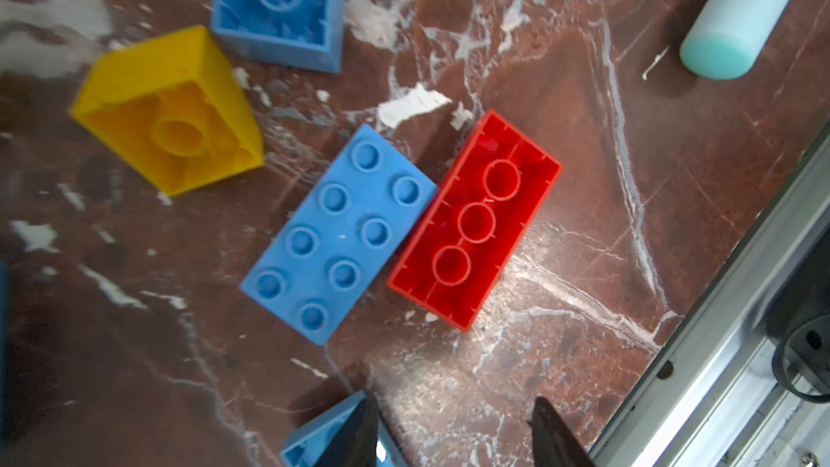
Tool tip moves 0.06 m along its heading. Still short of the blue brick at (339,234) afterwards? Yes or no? no
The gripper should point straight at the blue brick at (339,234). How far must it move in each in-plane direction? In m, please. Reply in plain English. Move 0.036 m to the left and 0.038 m up.
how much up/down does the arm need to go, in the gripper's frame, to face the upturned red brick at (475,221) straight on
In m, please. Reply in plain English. Offset is 0.038 m up.
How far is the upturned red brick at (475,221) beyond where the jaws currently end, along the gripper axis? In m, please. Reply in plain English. About 0.044 m.
